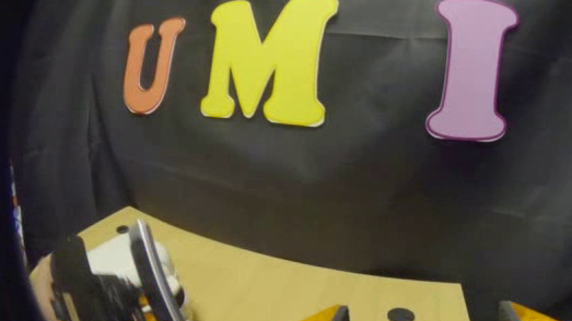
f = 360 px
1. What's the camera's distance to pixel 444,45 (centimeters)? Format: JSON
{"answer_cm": 60.0}
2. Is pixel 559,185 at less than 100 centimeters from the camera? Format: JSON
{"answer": true}
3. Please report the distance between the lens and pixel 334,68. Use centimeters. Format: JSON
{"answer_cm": 68.4}
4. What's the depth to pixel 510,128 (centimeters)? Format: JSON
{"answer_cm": 60.4}
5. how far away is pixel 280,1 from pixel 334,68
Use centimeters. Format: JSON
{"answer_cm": 22.4}
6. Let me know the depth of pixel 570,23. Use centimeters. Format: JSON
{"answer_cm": 52.8}
